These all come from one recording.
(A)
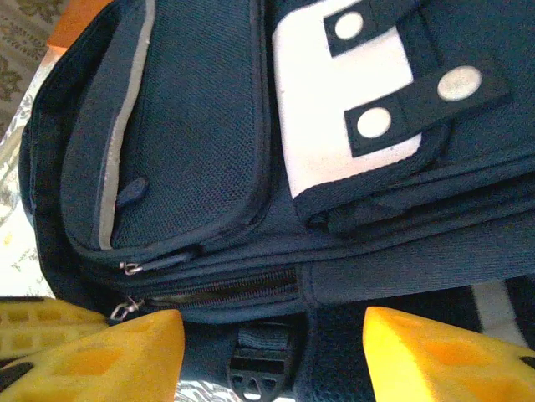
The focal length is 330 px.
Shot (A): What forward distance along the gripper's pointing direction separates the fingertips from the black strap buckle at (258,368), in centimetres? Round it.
It's 3 cm.

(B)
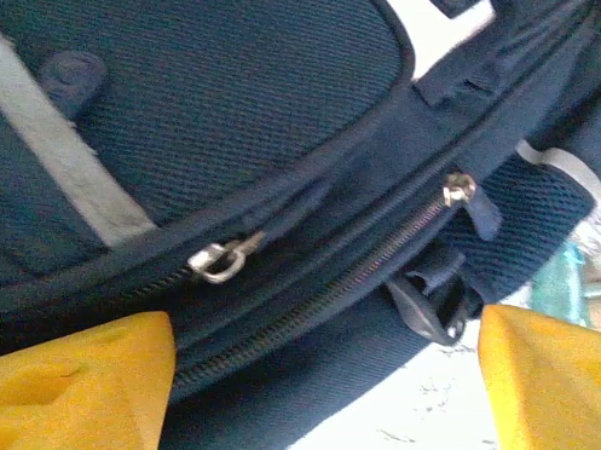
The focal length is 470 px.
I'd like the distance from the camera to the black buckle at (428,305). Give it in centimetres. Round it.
Maybe 16 cm.

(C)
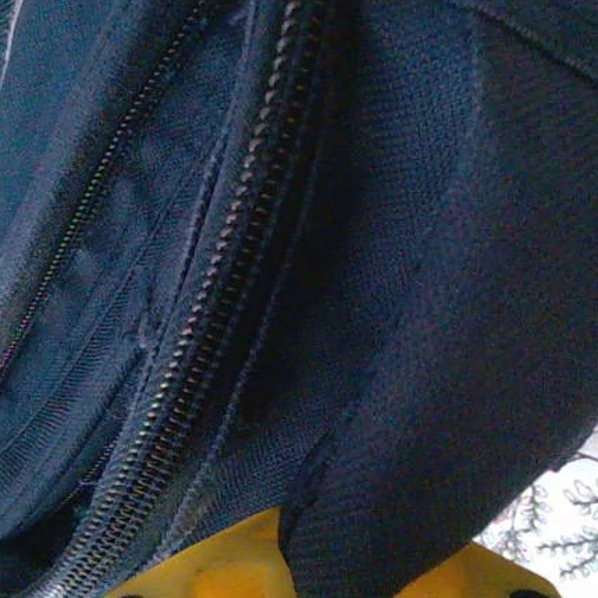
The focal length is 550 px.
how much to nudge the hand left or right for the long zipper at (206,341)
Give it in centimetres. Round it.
Something like 2 cm to the left.

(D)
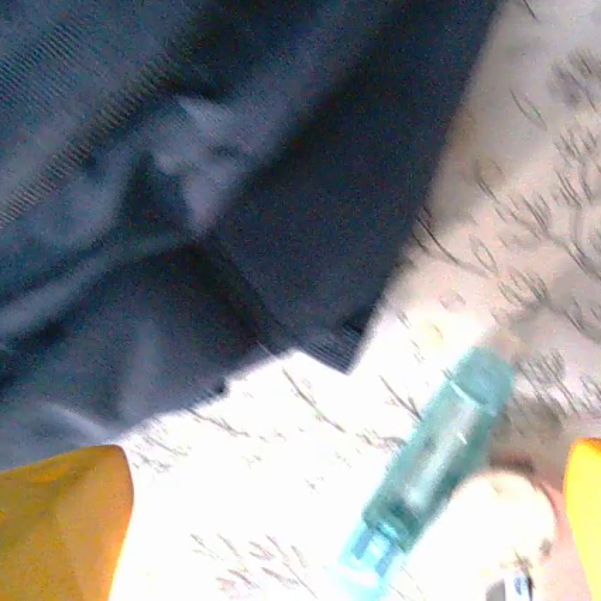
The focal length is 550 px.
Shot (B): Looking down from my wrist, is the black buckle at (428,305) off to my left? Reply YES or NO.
NO.

